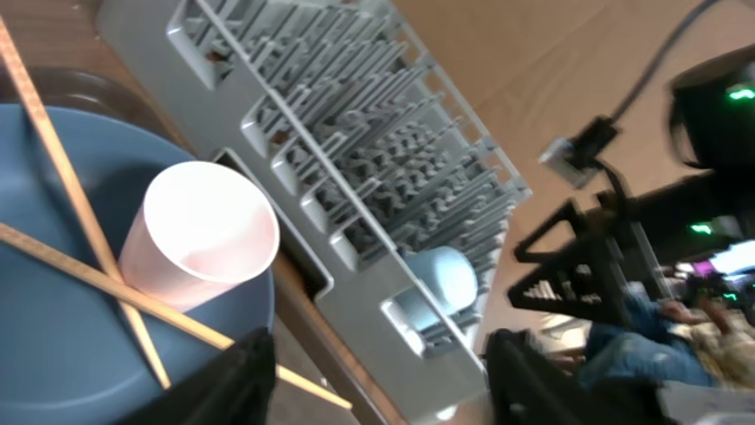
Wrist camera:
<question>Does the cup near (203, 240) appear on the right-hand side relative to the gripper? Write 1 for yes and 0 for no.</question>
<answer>0</answer>
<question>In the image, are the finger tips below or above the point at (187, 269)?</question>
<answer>below</answer>
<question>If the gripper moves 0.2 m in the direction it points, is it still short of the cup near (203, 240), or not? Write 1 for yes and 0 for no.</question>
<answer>0</answer>
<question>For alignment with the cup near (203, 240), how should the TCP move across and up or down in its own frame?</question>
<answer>left 0.112 m, down 0.050 m</answer>
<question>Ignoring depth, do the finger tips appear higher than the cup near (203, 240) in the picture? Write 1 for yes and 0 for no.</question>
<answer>0</answer>
